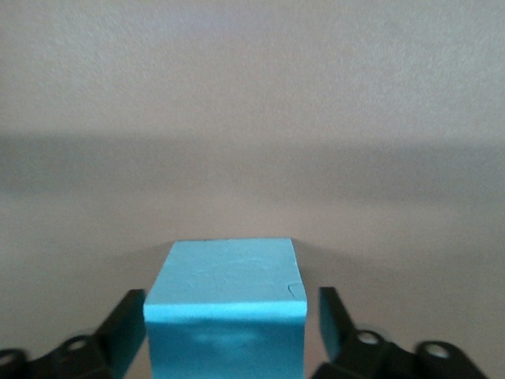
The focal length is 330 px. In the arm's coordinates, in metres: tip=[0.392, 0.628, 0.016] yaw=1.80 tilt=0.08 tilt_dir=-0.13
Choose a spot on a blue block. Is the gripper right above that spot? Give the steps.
Blue block: pixel (225, 310)
Going straight down, the gripper lands at: (233, 295)
Error right in the image ≈ 0.001 m
Error up in the image ≈ 0.017 m (as if seen from straight overhead; perspective puts the point's pixel below the landing spot)
Image right, in the arm's axes = (cos(yaw), sin(yaw)) = (cos(1.80), sin(1.80)) = (-0.227, 0.974)
Image up, in the arm's axes = (-sin(yaw), cos(yaw)) = (-0.974, -0.227)
Move = error right * image right + error up * image up = 0.001 * (-0.227, 0.974) + 0.017 * (-0.974, -0.227) = (-0.017, -0.003) m
Goal = tip + move = (0.392, 0.628) + (-0.017, -0.003) = (0.375, 0.625) m
Distance to move = sqrt((-0.017)^2 + (-0.003)^2) = 0.017 m
Lined up (within 0.02 m)? 0.017 < 0.02, so yes
